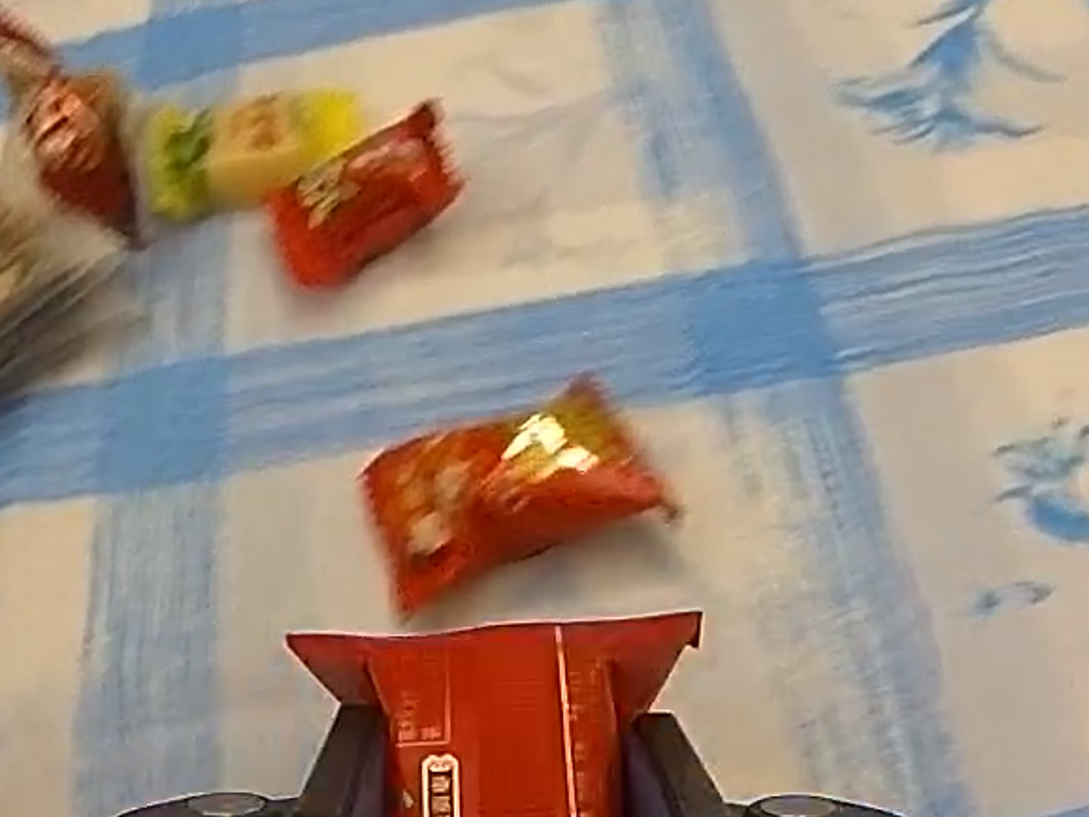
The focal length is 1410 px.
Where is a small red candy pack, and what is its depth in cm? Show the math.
Position in the image: (389, 189)
Edge pixels: (281, 254), (446, 156)
Apparent size = √((446 − 281)² + (254 − 156)²) = 192 px
Actual size ≈ 3.7 cm
Distance = focal length × actual size / apparent size = 1410 × 3.7 / 192 = 27.2 cm
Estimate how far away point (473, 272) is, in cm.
27.2
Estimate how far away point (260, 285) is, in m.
0.28
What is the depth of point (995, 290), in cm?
25.0
